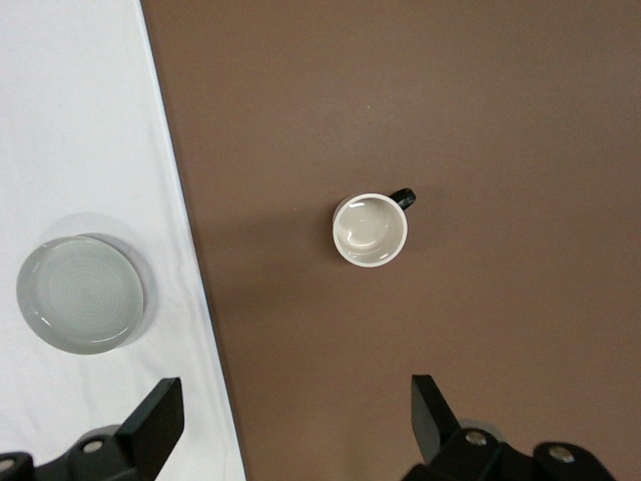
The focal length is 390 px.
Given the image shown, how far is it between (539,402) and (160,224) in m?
0.669

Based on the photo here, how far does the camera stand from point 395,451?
65.1 centimetres

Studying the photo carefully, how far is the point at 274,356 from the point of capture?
61.2 cm

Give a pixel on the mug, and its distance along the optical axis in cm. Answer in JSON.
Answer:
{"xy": [369, 230], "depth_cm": 57.7}

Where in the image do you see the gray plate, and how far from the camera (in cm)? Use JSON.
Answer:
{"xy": [80, 292], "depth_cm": 57.5}

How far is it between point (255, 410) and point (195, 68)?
1.725 ft

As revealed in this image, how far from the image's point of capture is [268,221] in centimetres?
57.4

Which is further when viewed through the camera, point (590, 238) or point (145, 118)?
point (590, 238)

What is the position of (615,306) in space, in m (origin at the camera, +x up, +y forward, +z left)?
(-0.102, 0.609, -0.464)

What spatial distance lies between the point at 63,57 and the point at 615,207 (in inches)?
32.21

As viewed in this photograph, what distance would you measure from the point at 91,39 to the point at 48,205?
240 millimetres

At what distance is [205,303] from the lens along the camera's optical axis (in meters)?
0.589

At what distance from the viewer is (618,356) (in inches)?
24.69

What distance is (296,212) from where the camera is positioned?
1.880 ft

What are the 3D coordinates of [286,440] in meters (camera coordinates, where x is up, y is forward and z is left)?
(-0.330, 0.641, 0.060)

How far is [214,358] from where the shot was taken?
0.604 meters

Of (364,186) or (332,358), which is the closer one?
(364,186)

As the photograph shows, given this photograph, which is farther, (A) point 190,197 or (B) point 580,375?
(B) point 580,375

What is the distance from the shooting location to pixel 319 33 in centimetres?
52.4
